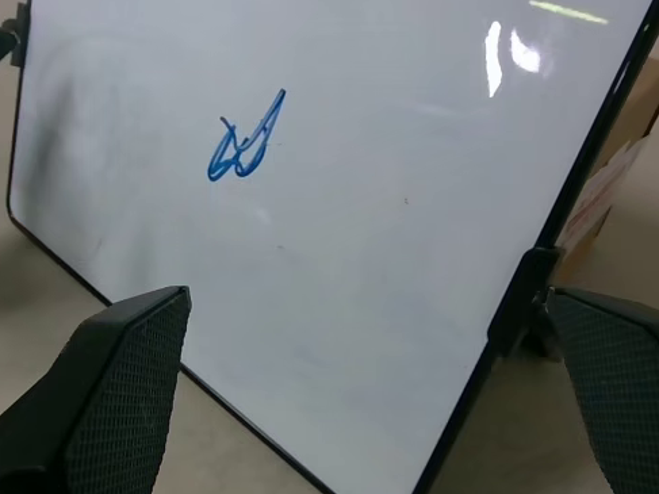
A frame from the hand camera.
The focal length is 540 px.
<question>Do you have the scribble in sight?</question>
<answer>yep</answer>
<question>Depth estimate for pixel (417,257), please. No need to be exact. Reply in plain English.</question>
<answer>Looks like 173 millimetres.</answer>
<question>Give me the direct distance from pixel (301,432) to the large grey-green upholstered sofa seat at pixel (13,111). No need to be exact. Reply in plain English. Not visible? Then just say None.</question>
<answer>None</answer>
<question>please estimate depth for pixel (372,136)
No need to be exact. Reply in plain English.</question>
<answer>Estimated at 176 millimetres.</answer>
